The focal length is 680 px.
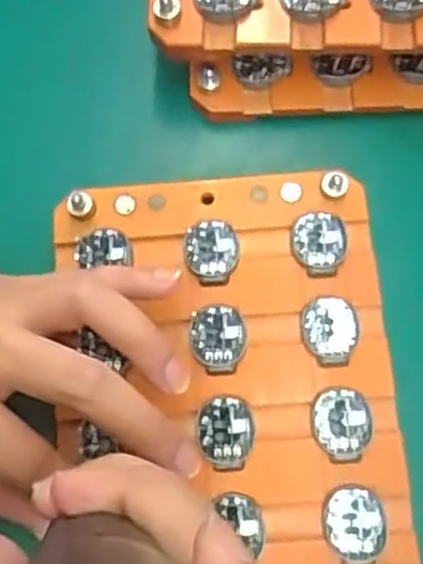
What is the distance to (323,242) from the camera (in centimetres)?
31.2

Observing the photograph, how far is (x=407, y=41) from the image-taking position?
28.9 centimetres

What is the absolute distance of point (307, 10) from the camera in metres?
0.29

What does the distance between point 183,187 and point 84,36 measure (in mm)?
280

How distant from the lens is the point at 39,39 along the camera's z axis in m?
0.55

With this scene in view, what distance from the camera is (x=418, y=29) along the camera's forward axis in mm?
288

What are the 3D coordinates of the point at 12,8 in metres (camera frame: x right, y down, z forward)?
(-0.171, -0.235, 0.550)

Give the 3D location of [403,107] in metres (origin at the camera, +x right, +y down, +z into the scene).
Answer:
(0.095, -0.087, 0.330)

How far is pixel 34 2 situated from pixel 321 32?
13.13 inches

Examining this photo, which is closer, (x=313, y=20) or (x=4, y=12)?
(x=313, y=20)

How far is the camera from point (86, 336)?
0.25 m

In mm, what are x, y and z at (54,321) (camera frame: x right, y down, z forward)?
(-58, 14, 250)

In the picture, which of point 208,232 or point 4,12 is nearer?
point 208,232

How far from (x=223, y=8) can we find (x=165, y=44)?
31 mm

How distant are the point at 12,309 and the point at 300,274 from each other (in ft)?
0.42

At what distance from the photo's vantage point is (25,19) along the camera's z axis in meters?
0.55

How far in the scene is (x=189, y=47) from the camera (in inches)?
11.62

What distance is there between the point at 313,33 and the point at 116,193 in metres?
0.12

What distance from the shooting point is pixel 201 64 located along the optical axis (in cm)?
32.1

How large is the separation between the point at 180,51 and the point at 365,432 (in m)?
0.19
